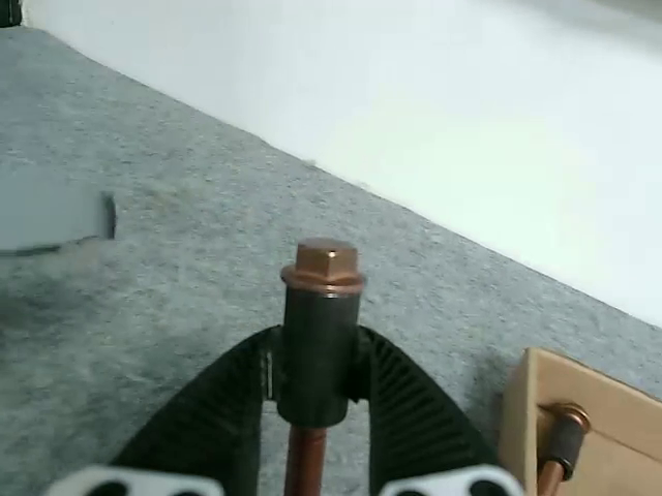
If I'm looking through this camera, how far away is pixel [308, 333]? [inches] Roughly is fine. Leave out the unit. 4
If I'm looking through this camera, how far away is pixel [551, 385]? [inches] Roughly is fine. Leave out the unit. 11
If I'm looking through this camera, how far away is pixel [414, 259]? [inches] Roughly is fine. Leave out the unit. 16
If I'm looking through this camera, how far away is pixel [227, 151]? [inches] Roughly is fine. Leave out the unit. 19
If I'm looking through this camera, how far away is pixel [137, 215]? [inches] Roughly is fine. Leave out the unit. 14
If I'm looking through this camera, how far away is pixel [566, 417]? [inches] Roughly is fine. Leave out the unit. 11
